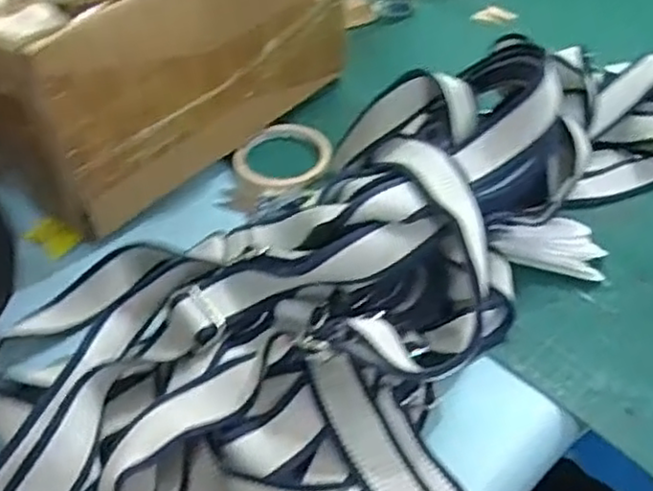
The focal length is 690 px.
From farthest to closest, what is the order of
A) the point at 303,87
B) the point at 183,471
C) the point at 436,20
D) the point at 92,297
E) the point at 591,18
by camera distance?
the point at 591,18 → the point at 436,20 → the point at 303,87 → the point at 92,297 → the point at 183,471

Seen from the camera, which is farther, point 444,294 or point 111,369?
point 444,294

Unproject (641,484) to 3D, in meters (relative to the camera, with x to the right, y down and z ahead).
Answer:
(0.545, 0.414, 1.198)

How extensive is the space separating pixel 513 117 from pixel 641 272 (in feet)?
0.57

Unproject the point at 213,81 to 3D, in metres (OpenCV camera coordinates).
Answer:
(-0.099, -0.143, 0.604)

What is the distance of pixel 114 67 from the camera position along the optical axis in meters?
0.52

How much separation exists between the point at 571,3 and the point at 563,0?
0.01 meters

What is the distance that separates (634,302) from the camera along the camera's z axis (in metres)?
0.54

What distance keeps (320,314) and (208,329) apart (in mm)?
81

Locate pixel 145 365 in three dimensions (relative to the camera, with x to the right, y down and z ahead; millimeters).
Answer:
(-127, 84, 484)

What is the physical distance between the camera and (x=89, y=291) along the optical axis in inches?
21.16

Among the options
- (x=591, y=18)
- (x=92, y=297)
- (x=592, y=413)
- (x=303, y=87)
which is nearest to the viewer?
(x=592, y=413)

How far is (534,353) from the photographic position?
507 millimetres

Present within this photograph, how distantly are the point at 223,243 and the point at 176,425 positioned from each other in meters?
0.17

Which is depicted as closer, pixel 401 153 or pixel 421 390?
pixel 421 390

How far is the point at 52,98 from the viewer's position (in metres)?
0.49

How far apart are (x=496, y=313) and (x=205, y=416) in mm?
216

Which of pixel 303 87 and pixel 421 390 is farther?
pixel 303 87

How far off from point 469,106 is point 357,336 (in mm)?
223

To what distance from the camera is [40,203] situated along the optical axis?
0.58 m

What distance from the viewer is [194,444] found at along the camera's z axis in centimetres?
42.9

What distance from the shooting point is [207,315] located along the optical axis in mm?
476

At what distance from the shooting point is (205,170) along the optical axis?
65.4 cm
